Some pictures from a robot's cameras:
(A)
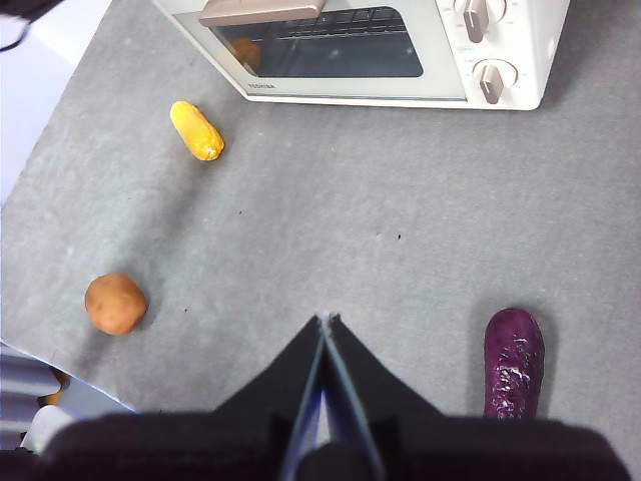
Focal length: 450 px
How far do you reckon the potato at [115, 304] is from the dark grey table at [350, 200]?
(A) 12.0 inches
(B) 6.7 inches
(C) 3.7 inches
A
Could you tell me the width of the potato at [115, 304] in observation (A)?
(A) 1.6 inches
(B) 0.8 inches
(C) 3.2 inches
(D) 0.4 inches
C
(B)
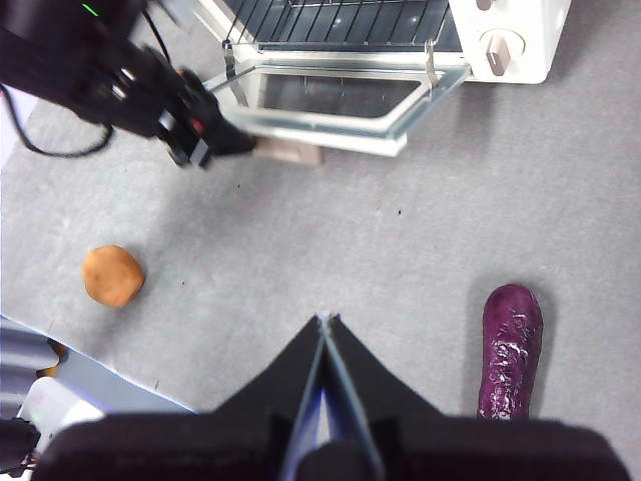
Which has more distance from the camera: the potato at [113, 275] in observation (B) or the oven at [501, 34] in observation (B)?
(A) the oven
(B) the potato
B
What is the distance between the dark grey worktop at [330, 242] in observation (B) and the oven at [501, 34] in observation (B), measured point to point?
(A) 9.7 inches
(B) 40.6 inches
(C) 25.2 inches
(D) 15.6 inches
A
